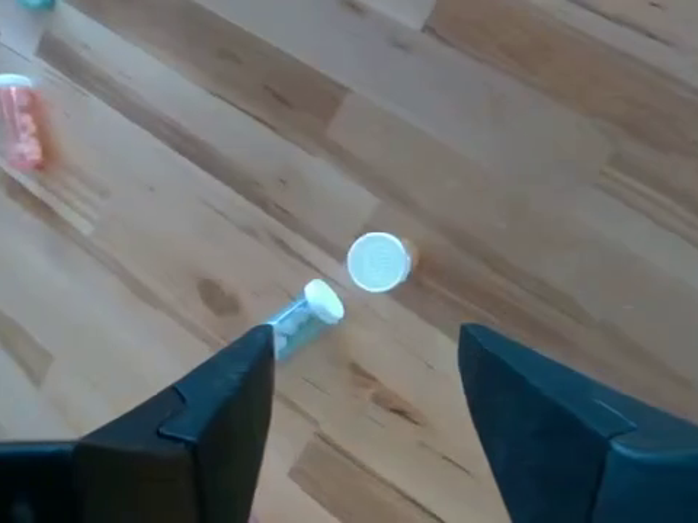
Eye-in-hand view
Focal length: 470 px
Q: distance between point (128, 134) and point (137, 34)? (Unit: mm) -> 68 mm.
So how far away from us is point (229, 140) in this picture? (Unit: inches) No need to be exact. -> 12 in.
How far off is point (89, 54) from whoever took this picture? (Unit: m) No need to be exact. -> 0.32 m.
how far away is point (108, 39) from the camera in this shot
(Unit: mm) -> 319 mm.
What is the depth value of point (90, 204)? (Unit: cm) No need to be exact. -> 33 cm.
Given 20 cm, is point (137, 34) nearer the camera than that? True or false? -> False.
